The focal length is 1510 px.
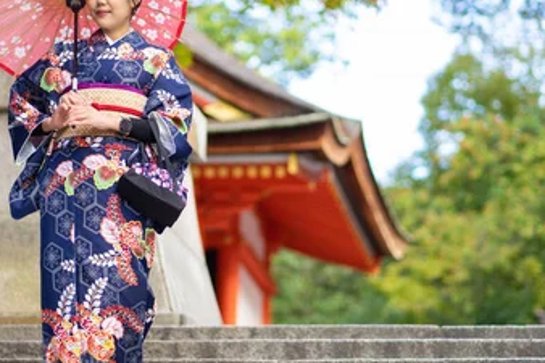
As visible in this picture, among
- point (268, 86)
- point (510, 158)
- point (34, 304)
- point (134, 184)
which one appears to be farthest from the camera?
point (510, 158)

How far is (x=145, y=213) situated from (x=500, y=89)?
28.8 metres

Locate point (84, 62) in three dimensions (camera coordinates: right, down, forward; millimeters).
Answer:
(-772, -490, 6169)

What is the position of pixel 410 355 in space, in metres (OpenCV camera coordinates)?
(0.63, 0.79, 6.89)

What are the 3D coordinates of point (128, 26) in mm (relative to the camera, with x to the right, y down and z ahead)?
(-604, -648, 6285)

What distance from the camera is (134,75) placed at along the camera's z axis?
20.1 ft

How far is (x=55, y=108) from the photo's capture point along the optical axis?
6.10m

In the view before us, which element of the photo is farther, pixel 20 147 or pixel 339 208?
pixel 339 208

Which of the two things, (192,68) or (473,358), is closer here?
(473,358)

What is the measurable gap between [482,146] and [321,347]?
20742mm

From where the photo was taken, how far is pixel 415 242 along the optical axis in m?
28.3

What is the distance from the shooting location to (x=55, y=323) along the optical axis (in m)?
5.87

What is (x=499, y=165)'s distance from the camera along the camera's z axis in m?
26.9

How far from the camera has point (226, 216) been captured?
15542 millimetres

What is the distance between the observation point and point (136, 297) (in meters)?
5.97

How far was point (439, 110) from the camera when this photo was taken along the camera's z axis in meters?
36.0

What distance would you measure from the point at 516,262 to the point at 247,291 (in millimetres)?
6984

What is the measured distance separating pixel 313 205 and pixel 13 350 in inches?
375

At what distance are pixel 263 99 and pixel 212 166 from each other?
0.92 meters

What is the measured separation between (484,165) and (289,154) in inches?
557

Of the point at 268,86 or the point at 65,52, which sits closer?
the point at 65,52

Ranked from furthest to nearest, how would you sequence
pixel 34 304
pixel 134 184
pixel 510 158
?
pixel 510 158 → pixel 34 304 → pixel 134 184

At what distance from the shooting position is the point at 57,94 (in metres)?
6.19
